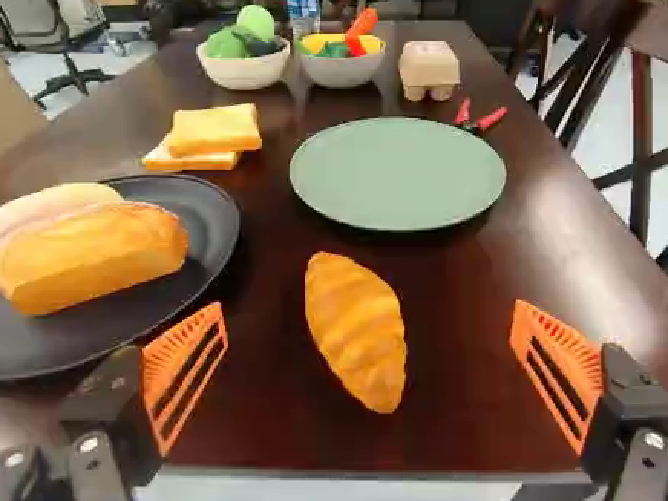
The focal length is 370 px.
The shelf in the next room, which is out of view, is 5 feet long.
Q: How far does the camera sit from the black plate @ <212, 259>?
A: Roughly 13.7 inches.
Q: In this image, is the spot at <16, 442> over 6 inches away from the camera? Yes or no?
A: Yes.
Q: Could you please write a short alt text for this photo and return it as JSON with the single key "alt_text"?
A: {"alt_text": "A gripper with orange fingers above a table set with bread, plates and bowls of food items"}
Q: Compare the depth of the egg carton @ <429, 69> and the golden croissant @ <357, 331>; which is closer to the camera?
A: The golden croissant.
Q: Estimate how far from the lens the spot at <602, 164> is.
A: Roughly 68.8 inches.
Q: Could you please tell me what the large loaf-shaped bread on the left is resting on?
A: The loaf-shaped bread is resting on a black plate.
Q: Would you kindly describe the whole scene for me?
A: A dark table holds several bread-like items, two plates, and two bowls of colorful food items toward the back. A small carton and some red pepper-like items sit near the far side. Two orange gripper fingers reach in from the lower edges, and chairs can be seen around the room.
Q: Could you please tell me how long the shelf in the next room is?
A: 5 feet long.
